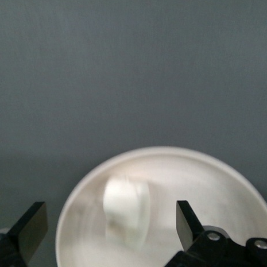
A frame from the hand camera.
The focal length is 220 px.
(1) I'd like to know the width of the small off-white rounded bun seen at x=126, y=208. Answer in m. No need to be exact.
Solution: Approx. 0.04 metres.
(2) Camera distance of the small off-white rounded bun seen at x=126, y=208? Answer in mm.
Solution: Approx. 208 millimetres.
